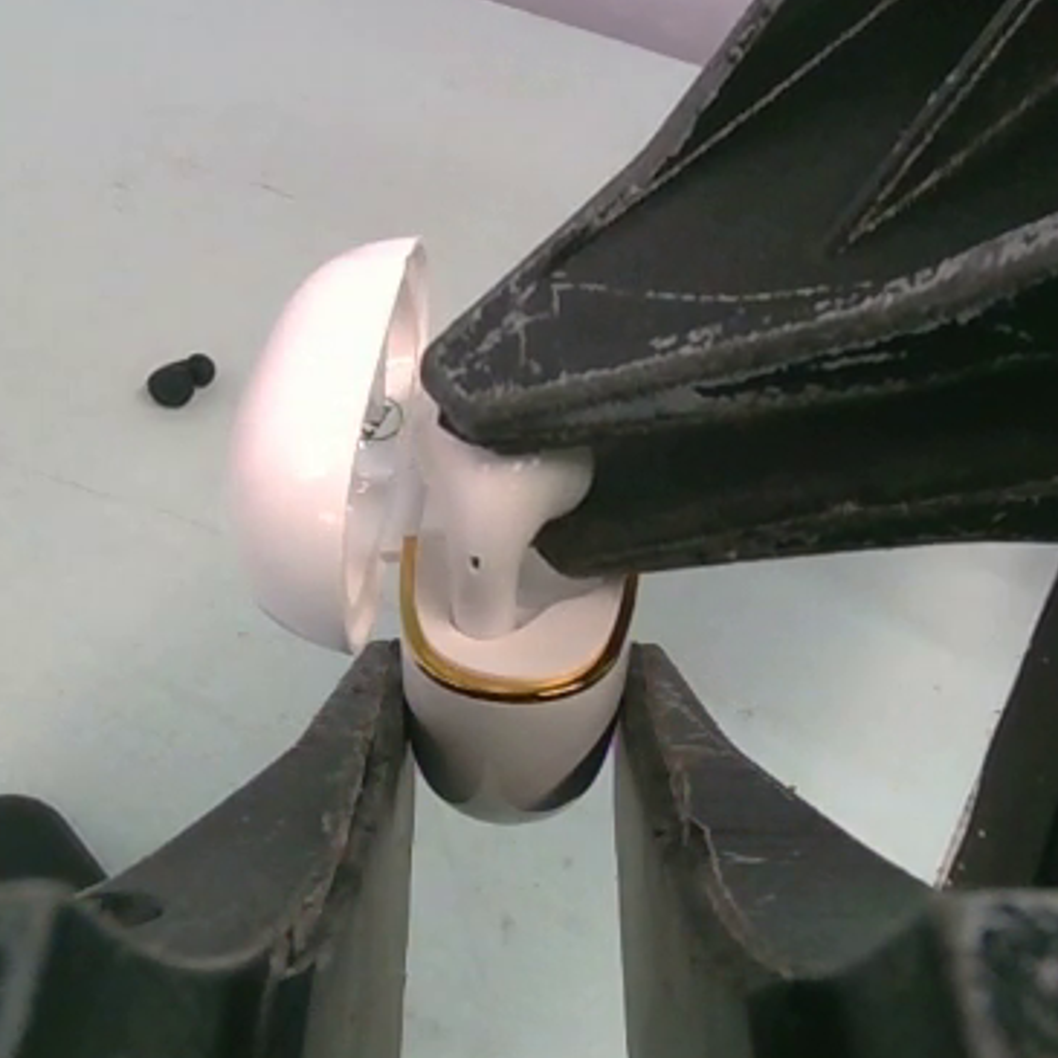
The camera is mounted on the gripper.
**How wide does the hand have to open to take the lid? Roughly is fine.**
16 mm

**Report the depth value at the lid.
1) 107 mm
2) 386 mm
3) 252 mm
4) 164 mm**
1

